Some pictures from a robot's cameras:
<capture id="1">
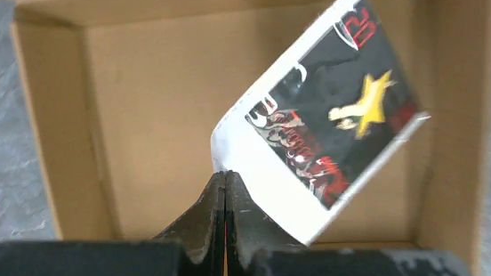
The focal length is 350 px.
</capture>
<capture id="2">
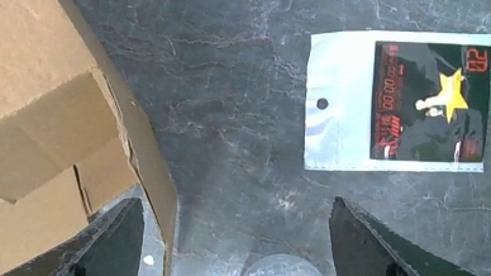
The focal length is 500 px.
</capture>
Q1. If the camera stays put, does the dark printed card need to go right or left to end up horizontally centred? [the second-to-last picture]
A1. left

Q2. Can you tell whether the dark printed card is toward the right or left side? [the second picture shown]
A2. right

